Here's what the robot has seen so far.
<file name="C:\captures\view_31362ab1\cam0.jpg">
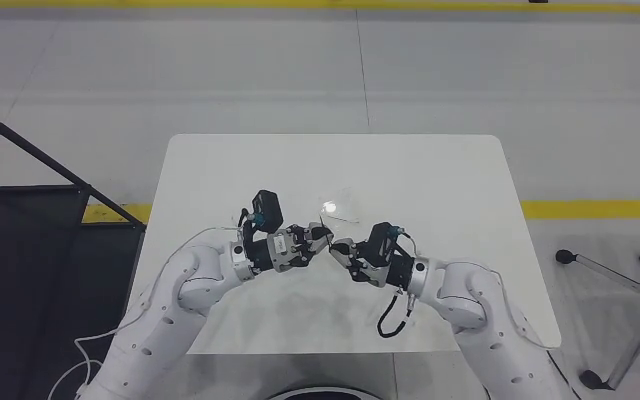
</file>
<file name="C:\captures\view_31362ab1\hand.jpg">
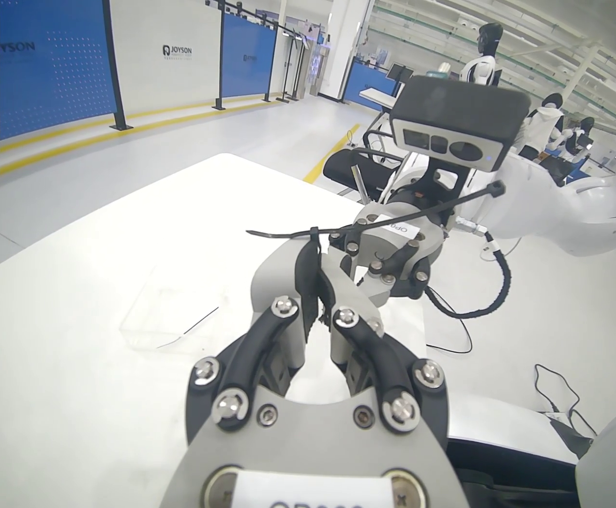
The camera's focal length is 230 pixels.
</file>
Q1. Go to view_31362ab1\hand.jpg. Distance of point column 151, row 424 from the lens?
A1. About 0.21m.

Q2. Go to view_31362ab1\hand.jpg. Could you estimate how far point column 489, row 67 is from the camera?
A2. About 1.64m.

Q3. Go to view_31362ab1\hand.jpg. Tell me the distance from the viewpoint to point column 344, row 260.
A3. About 0.18m.

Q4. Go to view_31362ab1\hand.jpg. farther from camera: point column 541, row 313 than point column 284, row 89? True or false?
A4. False.

